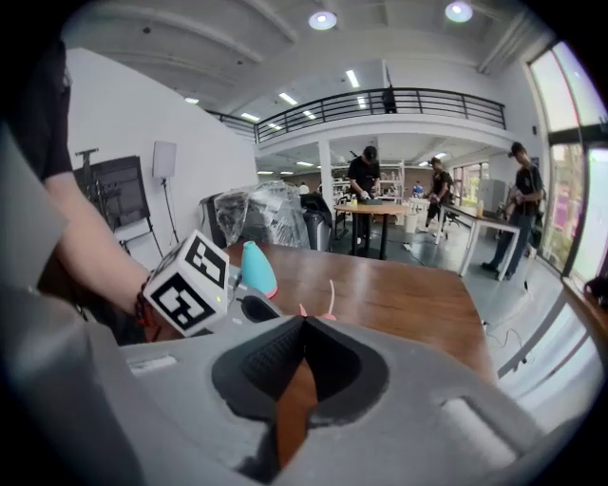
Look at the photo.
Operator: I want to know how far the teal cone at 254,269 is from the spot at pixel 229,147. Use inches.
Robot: Around 107.8 inches
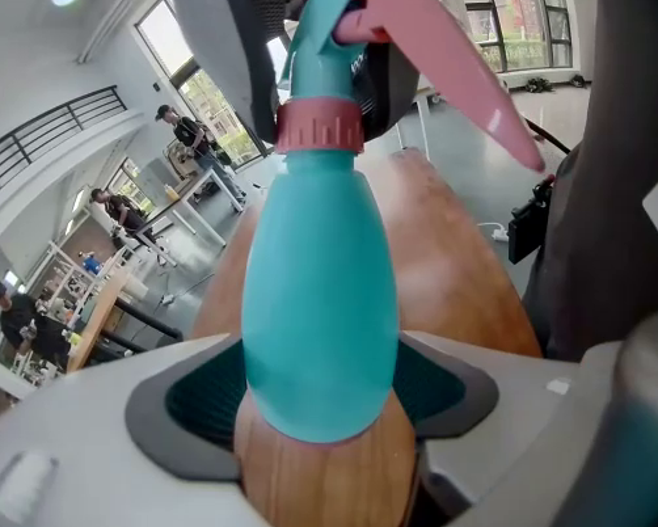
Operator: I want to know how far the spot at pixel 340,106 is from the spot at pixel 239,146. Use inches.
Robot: Around 192.1 inches
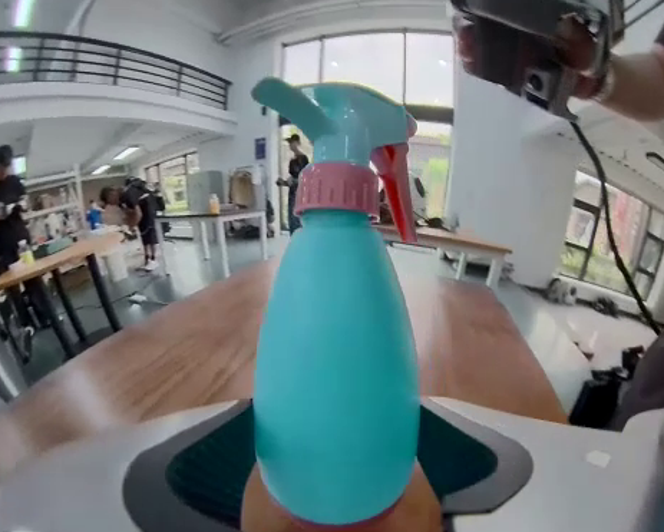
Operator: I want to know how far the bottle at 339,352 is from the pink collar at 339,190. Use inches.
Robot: Around 2.7 inches
